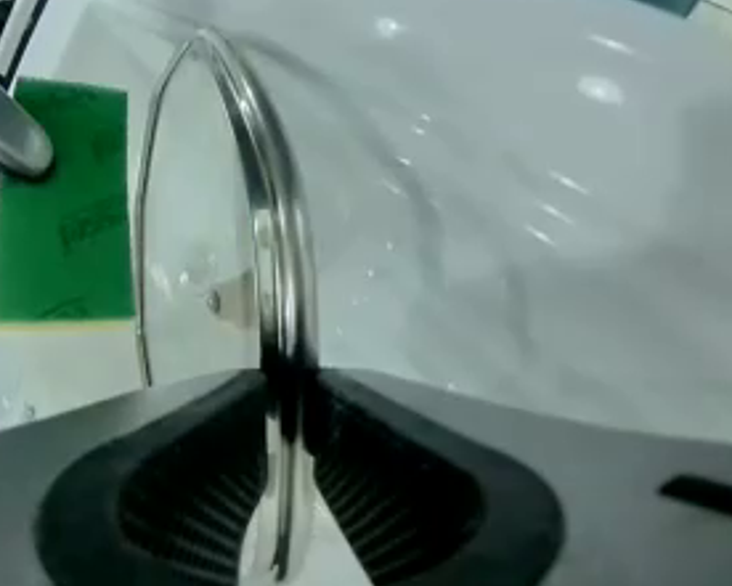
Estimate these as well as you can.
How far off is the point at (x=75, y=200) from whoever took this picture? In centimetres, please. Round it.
about 17 cm
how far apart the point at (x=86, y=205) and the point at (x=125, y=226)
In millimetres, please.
about 24 mm
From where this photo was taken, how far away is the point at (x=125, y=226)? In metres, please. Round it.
about 0.18 m
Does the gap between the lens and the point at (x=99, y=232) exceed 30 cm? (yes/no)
no
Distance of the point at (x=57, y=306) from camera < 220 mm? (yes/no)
yes
